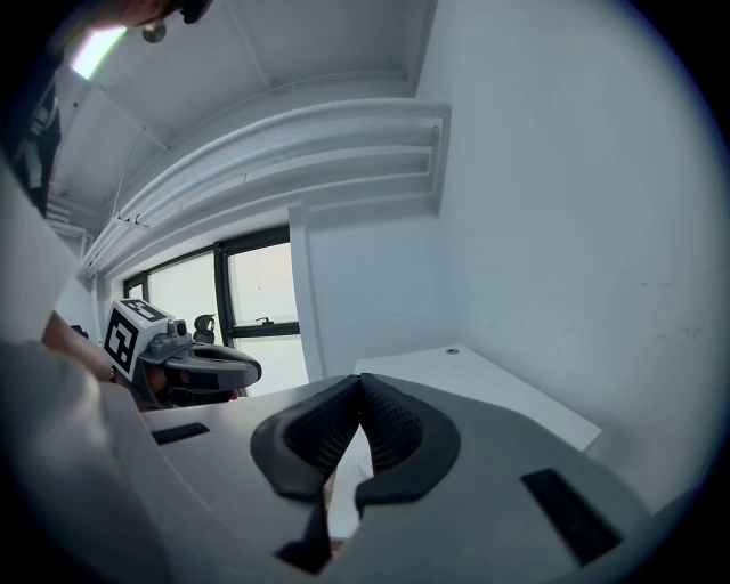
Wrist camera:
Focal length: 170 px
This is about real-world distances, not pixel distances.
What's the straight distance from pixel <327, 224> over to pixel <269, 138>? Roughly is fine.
approx. 64cm
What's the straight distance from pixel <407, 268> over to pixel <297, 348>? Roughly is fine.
approx. 114cm
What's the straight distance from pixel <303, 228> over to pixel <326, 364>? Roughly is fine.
approx. 94cm
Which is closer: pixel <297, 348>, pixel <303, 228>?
pixel <303, 228>
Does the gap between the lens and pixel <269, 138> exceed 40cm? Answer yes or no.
yes
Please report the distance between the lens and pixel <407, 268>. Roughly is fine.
approx. 112cm
